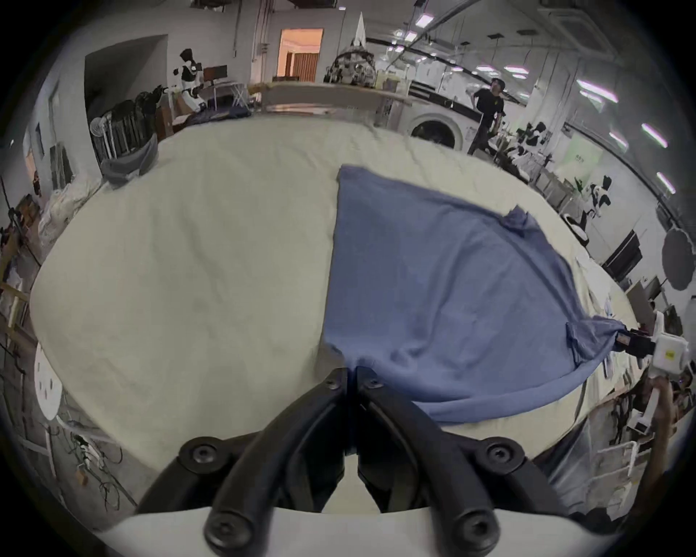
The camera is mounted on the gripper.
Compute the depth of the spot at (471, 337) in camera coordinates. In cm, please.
about 22.4cm
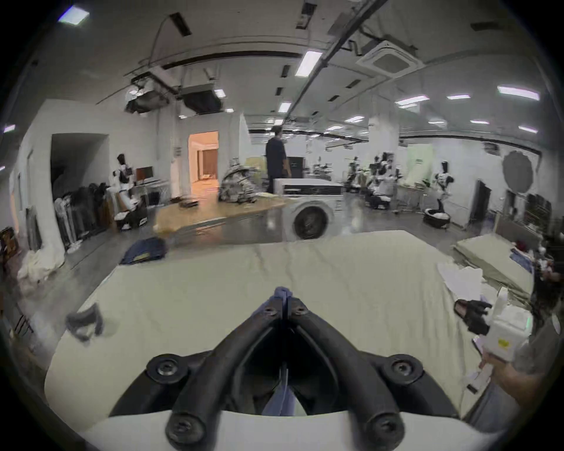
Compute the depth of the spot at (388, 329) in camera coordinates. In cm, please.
about 39.6cm
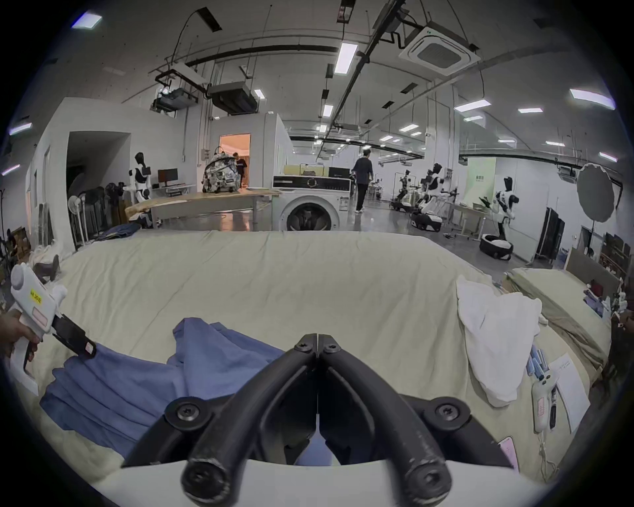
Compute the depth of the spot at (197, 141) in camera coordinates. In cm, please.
about 442.0cm
